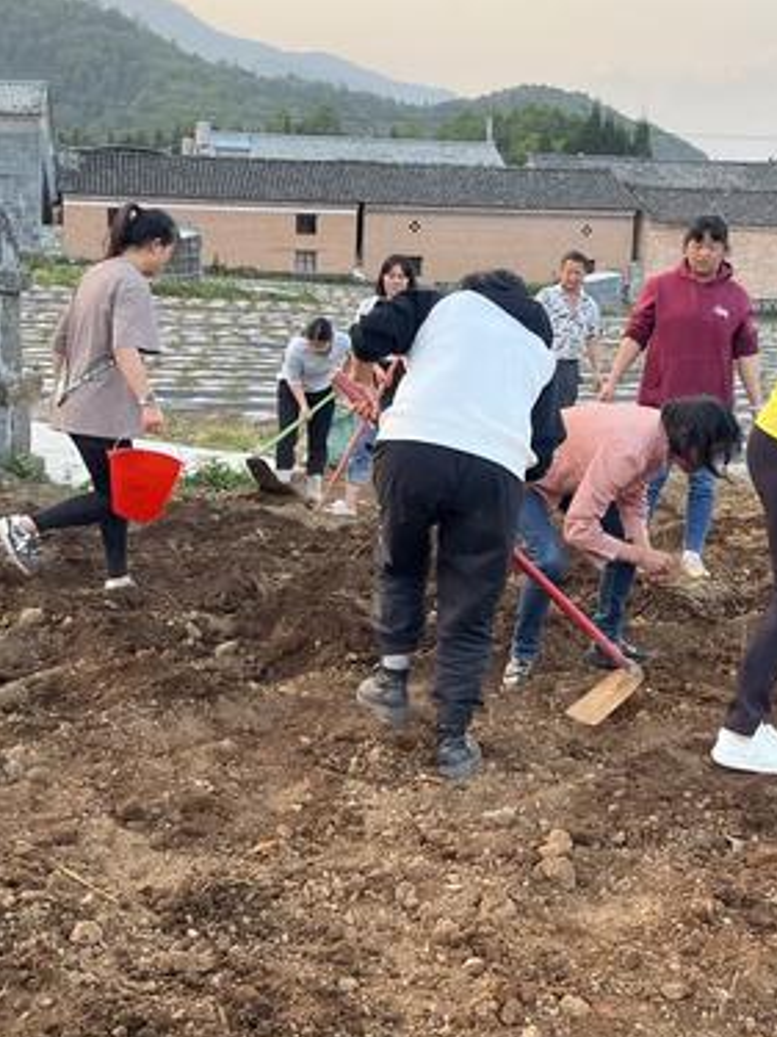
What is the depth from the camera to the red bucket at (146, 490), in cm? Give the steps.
Edge pixels: (146, 448), (146, 524)
Actual size parallel to the image plane ≈ 26.4 cm
Size in pixels = 524 − 448 = 76 px
Focal length ≈ 1370 px
Distance = focal length × actual size ÷ size in pixels = 1370 × 26.4 ÷ 76 = 475.9 cm
